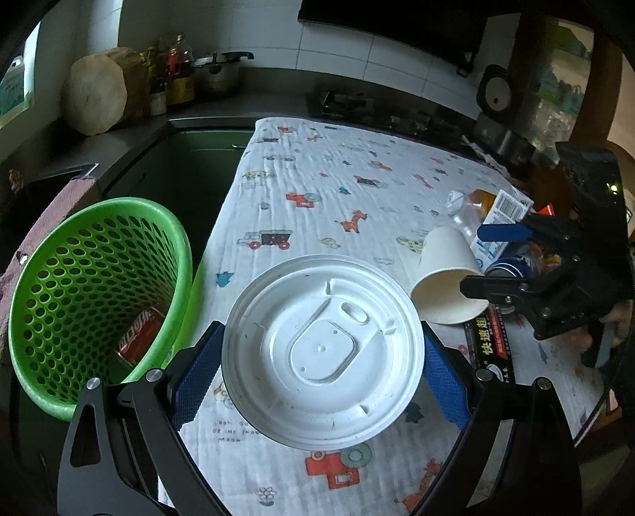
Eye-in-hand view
Is the distance from the camera to pixel (443, 166) greater than the distance to pixel (337, 410)? -> yep
Find the distance between pixel (170, 222) and the camera. (Unit: centimeters) -> In this image, the depth of pixel (170, 222) is roughly 22.3cm.
Say whether pixel (374, 412) is located less than 3.8cm from the camera that shot this. -> nope
Which sits closer to the camera, pixel (139, 165) or pixel (219, 107), in this frame? -> Comparing pixel (139, 165) with pixel (219, 107), the nearer to the camera is pixel (139, 165).
How far are pixel (337, 410) and pixel (374, 412) from each other? (Unit: centimeters) -> As the crow flies, pixel (337, 410) to pixel (374, 412) is 1.7cm.
Check: pixel (245, 52) nearer than 30cm to camera? -> nope
